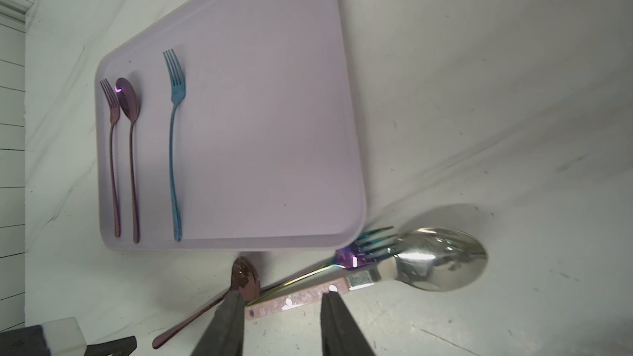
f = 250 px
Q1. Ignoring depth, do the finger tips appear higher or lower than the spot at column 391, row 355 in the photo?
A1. Higher

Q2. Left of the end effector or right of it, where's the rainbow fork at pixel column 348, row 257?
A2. Right

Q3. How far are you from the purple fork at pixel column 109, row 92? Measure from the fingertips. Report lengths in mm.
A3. Approximately 425 millimeters

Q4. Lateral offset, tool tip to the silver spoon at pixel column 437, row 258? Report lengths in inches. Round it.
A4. Right 4 inches

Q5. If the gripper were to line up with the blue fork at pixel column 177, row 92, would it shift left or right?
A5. Left

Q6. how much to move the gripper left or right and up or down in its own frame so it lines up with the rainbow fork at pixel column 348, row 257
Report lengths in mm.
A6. Right 51 millimeters / down 71 millimeters

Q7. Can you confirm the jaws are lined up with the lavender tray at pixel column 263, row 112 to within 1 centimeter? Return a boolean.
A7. False

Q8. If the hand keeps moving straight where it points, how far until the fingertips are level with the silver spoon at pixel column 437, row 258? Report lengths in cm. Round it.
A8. Approximately 6 centimeters

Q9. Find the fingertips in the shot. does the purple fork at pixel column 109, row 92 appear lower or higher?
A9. Higher

